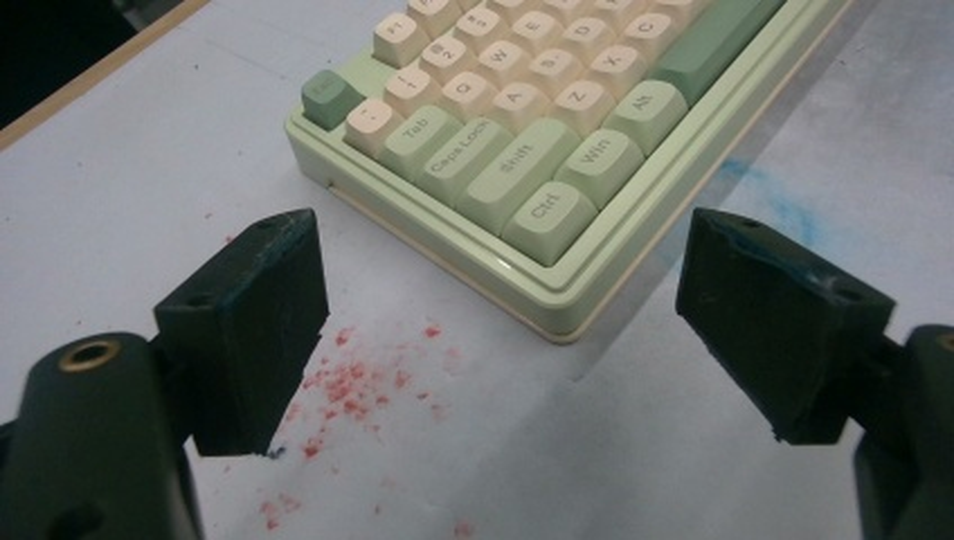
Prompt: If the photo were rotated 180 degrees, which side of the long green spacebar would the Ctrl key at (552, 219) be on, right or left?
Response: right

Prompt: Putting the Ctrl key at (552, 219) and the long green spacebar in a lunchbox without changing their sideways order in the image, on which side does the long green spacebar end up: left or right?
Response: right

